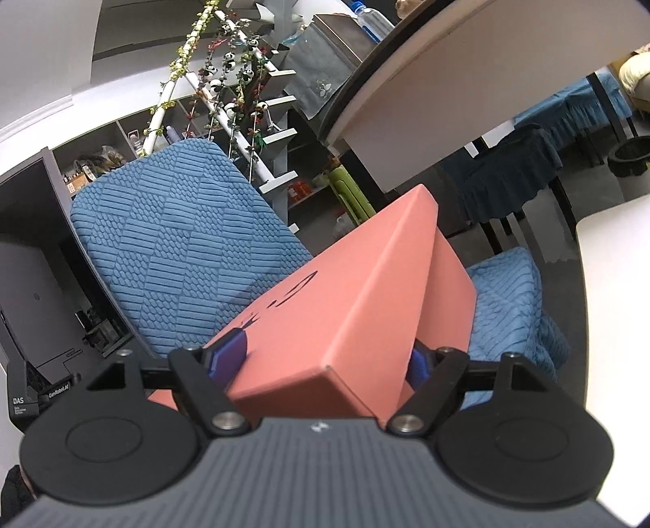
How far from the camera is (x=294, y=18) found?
1866mm

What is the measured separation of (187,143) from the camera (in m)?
0.57

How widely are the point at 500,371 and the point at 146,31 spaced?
10.613ft

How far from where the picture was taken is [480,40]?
303mm

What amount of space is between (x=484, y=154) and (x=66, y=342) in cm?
295.2

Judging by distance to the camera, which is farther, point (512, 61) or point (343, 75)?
point (343, 75)

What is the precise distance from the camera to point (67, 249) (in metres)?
2.07

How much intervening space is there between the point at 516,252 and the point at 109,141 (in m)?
2.35

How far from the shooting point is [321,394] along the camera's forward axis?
0.279 feet

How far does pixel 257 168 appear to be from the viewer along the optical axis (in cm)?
133.2

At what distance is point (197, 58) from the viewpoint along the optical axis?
2145mm

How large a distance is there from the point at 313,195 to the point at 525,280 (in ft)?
7.62

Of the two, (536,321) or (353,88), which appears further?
(353,88)

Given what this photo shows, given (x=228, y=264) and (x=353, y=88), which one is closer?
(x=353, y=88)

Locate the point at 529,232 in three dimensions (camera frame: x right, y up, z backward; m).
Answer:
(1.070, 0.154, -1.258)

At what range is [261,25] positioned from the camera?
5.766 feet

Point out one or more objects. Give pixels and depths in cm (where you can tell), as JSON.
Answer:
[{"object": "box", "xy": [447, 285], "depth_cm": 26.1}, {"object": "garland shelf", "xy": [227, 101]}, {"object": "lid", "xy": [325, 325]}]

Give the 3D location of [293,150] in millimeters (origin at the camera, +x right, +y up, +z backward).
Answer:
(-210, 947, -2437)
